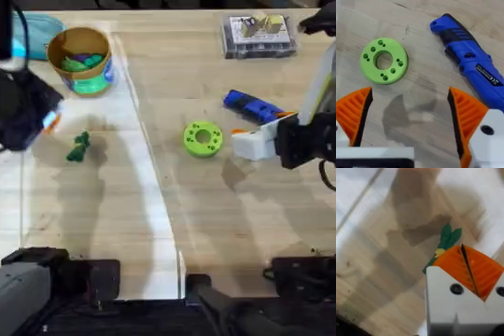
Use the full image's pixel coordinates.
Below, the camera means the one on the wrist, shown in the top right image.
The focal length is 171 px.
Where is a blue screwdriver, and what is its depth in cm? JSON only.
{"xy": [477, 70], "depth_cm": 27.4}
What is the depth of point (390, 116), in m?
0.323
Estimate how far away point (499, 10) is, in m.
0.322
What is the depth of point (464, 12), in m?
0.329
